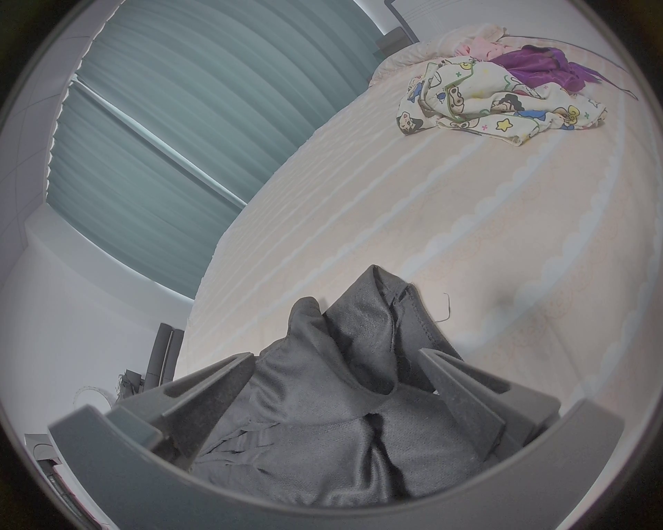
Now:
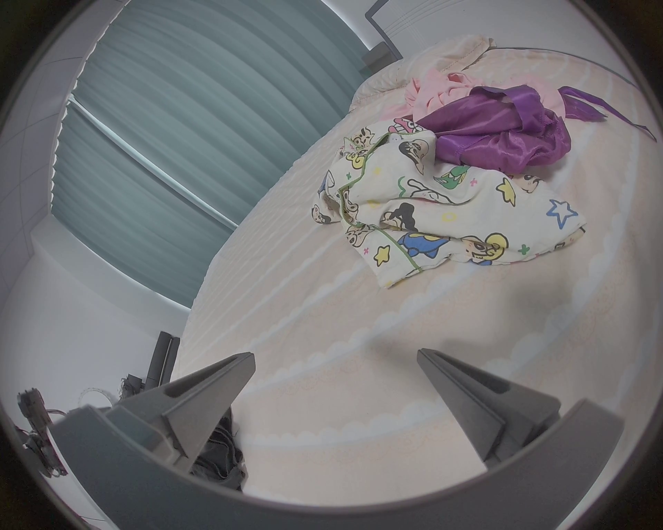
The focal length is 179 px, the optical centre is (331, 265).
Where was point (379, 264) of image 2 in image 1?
[505, 130]
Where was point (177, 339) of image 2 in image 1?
[179, 329]
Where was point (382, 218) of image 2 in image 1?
[492, 105]
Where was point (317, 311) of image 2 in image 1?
[456, 174]
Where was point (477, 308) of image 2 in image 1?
[580, 145]
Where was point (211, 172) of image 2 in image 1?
[221, 146]
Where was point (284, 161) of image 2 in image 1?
[298, 137]
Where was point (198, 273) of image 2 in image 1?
[202, 259]
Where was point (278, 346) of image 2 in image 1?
[408, 224]
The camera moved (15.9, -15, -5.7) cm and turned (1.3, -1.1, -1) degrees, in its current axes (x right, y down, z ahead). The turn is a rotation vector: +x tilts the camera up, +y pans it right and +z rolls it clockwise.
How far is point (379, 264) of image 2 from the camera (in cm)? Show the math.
In image 1: (505, 130)
Lens distortion: too large to triangulate
Estimated depth ≈ 17.7 cm
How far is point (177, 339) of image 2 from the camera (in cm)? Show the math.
In image 1: (179, 329)
Lens distortion: too large to triangulate
Estimated depth ≈ 170.5 cm
